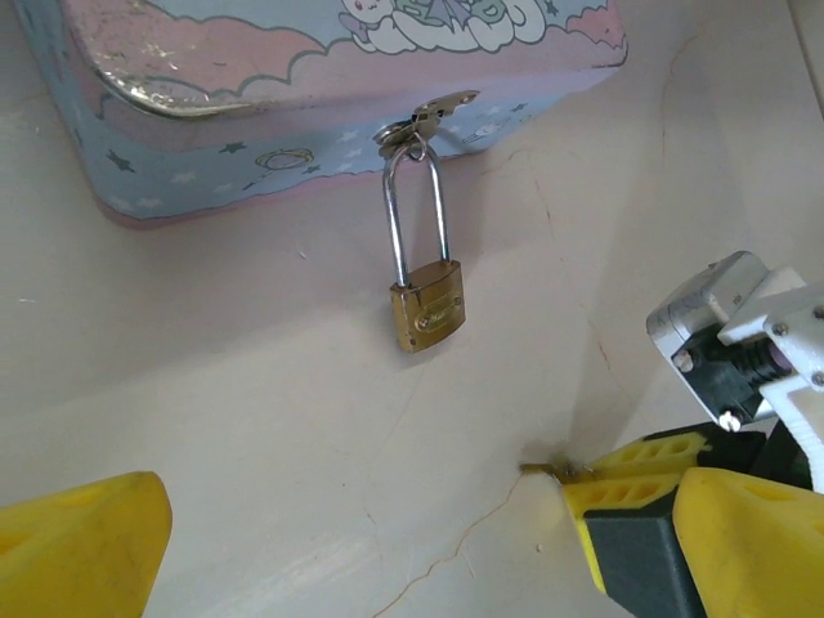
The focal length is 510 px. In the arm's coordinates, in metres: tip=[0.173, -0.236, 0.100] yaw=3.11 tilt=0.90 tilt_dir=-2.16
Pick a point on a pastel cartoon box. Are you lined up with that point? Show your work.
Pastel cartoon box: pixel (198, 106)
Spot straight below the gripper: (279, 472)
Offset right in the picture ~ -0.044 m
Offset up in the picture ~ 0.070 m
Picture right, in the arm's axes = (cos(yaw), sin(yaw)) = (cos(3.11), sin(3.11)) = (-1.000, 0.032)
Picture up, in the arm's axes = (-sin(yaw), cos(yaw)) = (-0.032, -1.000)
Move = offset right * picture right + offset up * picture up = -0.044 * (-1.000, 0.032) + 0.070 * (-0.032, -1.000) = (0.042, -0.071) m
Goal = tip + move = (0.173, -0.236) + (0.042, -0.071) = (0.215, -0.307) m
Length of the move = sqrt(0.042**2 + (-0.071)**2) = 0.082 m
Lined up (within 0.02 m)? 0.082 >= 0.02, so no
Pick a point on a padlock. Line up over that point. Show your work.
Padlock: pixel (428, 295)
Spot straight below the gripper: (279, 472)
Offset right in the picture ~ 0.042 m
Offset up in the picture ~ 0.059 m
Picture right, in the arm's axes = (cos(yaw), sin(yaw)) = (cos(3.11), sin(3.11)) = (-1.000, 0.032)
Picture up, in the arm's axes = (-sin(yaw), cos(yaw)) = (-0.032, -1.000)
Move = offset right * picture right + offset up * picture up = 0.042 * (-1.000, 0.032) + 0.059 * (-0.032, -1.000) = (-0.044, -0.058) m
Goal = tip + move = (0.173, -0.236) + (-0.044, -0.058) = (0.129, -0.294) m
Length of the move = sqrt((-0.044)**2 + (-0.058)**2) = 0.073 m
Lined up before the move (within 0.02 m)? 0.073 >= 0.02, so no
